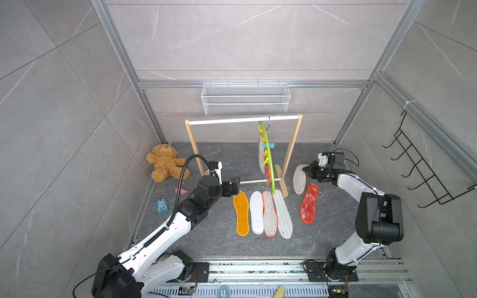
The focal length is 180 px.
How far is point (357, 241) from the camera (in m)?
0.54
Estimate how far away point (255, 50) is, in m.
0.83
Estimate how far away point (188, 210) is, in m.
0.56
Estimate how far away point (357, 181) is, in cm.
60.1
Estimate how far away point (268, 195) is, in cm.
97.1
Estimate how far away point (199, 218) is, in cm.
56.6
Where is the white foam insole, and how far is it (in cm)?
(257, 214), 90.6 cm
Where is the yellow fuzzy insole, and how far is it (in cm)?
(241, 205), 94.2 cm
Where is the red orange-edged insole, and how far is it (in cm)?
(308, 204), 94.6 cm
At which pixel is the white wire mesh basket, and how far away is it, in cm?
(223, 102), 95.1 cm
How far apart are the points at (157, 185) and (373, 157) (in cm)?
118.1
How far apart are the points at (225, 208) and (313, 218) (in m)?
0.44
